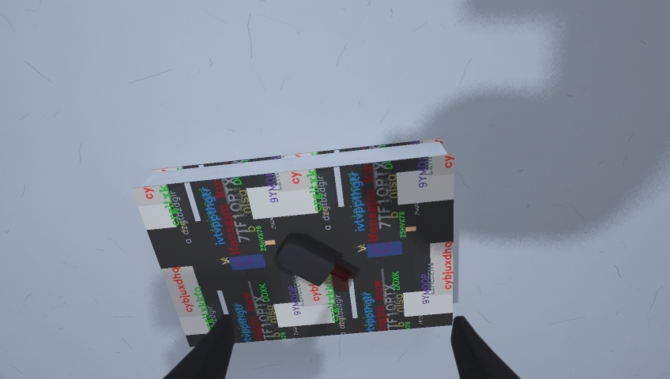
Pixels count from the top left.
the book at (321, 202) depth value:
223 millimetres.
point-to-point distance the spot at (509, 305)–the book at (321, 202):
162 millimetres.
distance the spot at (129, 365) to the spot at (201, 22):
260 millimetres.
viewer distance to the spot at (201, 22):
208 millimetres.
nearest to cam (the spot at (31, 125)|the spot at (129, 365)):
The spot at (31, 125).
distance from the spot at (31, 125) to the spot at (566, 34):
294 millimetres.
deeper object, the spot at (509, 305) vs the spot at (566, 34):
The spot at (509, 305).
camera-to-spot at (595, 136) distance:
233 millimetres.
